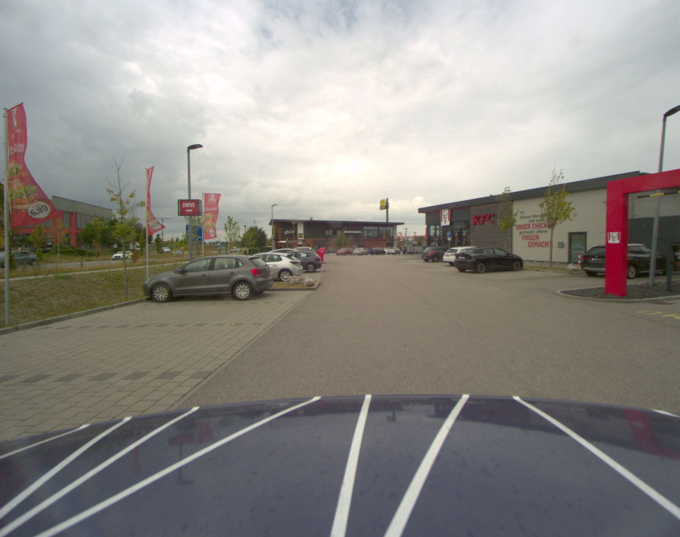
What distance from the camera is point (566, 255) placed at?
64.0 ft

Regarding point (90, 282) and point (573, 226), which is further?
point (573, 226)

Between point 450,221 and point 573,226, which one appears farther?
point 450,221

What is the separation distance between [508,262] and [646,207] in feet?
32.8

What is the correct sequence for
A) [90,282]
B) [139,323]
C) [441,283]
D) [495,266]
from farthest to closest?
1. [90,282]
2. [495,266]
3. [441,283]
4. [139,323]

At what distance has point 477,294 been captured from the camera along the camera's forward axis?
9563mm

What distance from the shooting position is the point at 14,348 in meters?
5.96

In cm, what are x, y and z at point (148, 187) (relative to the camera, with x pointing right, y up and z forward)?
(-1062, 464, 1724)

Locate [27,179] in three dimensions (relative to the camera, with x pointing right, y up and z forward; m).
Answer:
(-10.07, 2.95, 10.39)

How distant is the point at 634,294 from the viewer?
800 cm

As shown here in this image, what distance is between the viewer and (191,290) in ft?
30.8

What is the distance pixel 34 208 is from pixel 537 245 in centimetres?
2863

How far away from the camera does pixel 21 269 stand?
19.9 m

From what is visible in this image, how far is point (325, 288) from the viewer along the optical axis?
1253 cm

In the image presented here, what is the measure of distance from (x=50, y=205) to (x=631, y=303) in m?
18.6

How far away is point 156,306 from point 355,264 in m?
19.3

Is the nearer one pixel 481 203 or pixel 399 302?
pixel 399 302

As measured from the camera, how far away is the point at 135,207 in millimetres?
14986

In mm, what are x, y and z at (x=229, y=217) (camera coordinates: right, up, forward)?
(-10405, 4958, 28811)

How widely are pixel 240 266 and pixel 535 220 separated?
2306 centimetres

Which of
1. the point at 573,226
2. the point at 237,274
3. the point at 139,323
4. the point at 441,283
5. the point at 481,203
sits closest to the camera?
the point at 139,323

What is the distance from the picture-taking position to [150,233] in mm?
18176

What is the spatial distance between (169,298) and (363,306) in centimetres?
596
